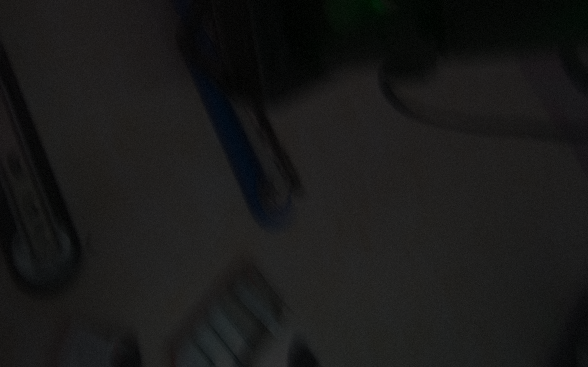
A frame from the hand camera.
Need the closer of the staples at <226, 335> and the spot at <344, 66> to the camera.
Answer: Checking the staples at <226, 335> against the spot at <344, 66>, the one with less depth is the spot at <344, 66>.
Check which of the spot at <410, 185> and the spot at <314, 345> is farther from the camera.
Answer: Looking at the spot at <410, 185> and the spot at <314, 345>, the one further back is the spot at <410, 185>.
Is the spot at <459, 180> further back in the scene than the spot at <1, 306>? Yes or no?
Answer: yes
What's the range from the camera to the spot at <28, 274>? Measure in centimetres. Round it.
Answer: The scene depth at the spot at <28, 274> is 14 cm.
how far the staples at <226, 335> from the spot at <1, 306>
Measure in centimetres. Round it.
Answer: In the real scene, the staples at <226, 335> and the spot at <1, 306> are separated by 13 cm, point to point.
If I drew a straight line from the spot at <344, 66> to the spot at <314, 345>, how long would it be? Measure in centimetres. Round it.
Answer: The distance separating the spot at <344, 66> and the spot at <314, 345> is roughly 18 cm.
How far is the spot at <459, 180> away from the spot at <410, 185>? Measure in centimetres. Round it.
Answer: The actual distance between the spot at <459, 180> and the spot at <410, 185> is close to 8 cm.
